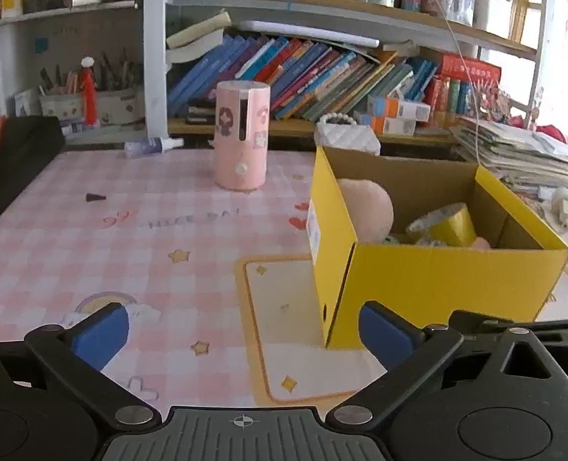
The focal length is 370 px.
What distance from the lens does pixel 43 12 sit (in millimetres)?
574

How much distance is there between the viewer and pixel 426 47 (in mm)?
865

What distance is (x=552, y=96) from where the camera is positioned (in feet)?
3.722

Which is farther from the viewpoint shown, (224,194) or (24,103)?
(24,103)

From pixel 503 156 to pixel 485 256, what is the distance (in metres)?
0.501

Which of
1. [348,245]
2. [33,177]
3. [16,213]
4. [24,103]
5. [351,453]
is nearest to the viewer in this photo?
[351,453]

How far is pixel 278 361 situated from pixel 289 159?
489mm

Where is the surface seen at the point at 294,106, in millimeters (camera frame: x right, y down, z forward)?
(28, -280, 815)

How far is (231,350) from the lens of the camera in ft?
1.047

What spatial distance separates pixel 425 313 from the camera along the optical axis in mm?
312

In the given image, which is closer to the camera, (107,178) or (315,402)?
(315,402)

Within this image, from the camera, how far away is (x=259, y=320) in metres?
0.355

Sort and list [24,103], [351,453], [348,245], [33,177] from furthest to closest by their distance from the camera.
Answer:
[24,103], [33,177], [348,245], [351,453]

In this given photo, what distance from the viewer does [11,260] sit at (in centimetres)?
37.2

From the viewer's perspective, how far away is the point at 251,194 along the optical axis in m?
0.582

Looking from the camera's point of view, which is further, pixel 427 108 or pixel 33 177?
pixel 427 108

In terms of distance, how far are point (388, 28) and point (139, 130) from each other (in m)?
0.681

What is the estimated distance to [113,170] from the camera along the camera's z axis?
61.8 centimetres

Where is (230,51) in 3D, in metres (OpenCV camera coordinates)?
(-0.107, -0.382, 0.727)

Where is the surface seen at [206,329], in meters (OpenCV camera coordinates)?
(-0.071, 0.093, 0.337)

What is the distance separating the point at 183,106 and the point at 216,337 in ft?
1.935

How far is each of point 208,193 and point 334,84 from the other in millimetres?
427

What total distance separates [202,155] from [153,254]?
330 mm
